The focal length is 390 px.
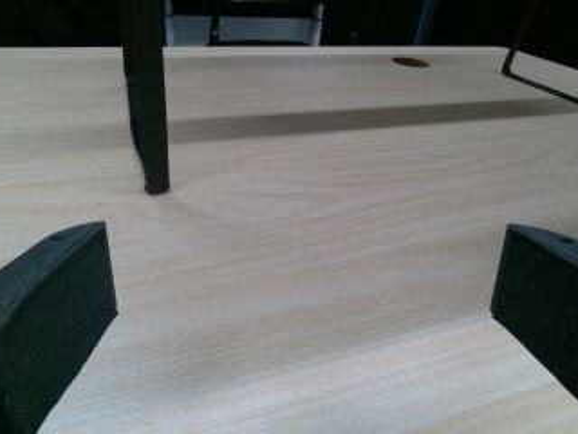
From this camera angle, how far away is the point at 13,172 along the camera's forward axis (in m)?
0.24

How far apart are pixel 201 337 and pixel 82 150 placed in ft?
0.61

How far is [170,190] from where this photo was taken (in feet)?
0.82

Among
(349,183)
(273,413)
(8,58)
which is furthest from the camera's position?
(8,58)

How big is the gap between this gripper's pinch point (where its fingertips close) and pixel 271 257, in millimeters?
99

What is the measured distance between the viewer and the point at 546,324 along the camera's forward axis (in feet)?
0.28

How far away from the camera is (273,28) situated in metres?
1.93

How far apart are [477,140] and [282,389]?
331mm

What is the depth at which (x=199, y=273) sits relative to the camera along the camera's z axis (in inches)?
7.61

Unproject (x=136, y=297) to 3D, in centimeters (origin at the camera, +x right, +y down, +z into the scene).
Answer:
(-7.0, 3.7, 17.6)

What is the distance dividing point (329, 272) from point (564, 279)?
0.13 m

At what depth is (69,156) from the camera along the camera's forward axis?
26.7 cm

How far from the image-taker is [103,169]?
0.26 metres

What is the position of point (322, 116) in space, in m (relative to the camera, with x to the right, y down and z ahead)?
(0.033, -0.099, 0.391)

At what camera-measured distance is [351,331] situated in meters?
0.18

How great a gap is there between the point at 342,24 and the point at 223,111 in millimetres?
2415

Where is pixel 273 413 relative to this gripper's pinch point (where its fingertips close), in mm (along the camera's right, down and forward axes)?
(-9, 65, 29)

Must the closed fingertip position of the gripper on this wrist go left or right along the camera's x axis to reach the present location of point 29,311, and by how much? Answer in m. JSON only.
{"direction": "left", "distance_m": 0.047}

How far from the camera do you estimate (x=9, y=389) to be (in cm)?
5.8

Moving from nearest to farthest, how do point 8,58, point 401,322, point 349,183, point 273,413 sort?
point 273,413 < point 401,322 < point 349,183 < point 8,58

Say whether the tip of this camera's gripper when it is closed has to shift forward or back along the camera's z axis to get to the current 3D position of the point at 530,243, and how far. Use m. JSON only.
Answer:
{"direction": "back", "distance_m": 0.023}

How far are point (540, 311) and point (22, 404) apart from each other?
0.335ft

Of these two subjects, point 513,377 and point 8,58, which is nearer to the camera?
point 513,377

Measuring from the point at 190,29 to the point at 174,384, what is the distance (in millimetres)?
1980

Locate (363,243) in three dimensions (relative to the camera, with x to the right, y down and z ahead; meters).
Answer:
(0.043, 0.015, 0.230)

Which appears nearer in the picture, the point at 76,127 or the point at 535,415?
the point at 535,415

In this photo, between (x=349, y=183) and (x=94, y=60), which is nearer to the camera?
(x=349, y=183)
